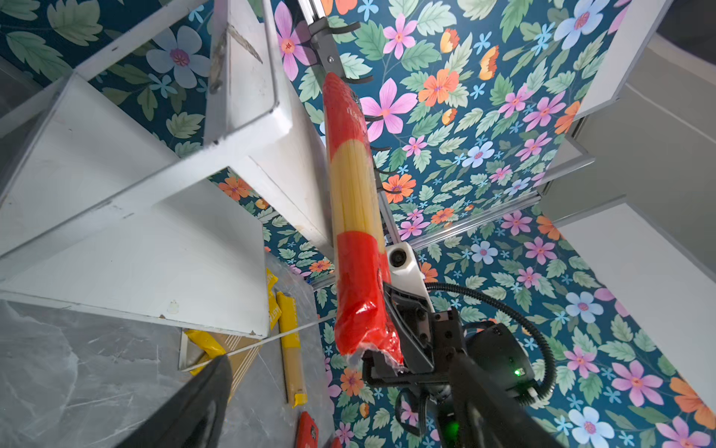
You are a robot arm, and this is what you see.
- How big is the depth gap between point [383, 394] and point [326, 19]?
- 485 mm
- How big is the depth gap between point [235, 212] and point [69, 96]?
- 170 mm
- How big is the depth gap between point [571, 416] and point [251, 390]?
- 145 mm
- Tell me the distance between the camera and point [154, 338].
- 376 mm
- how far is point [154, 338] from point [69, 96] in real life
- 309 mm
- What is the direct line distance between point [326, 19] and point [251, 390]?
- 645 mm
